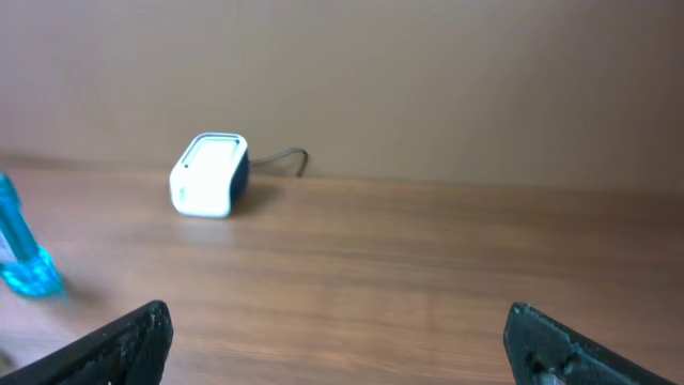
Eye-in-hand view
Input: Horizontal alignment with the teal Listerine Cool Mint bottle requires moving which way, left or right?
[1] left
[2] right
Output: 1
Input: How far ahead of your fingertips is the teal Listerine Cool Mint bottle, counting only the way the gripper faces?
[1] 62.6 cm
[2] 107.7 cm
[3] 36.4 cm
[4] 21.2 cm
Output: 4
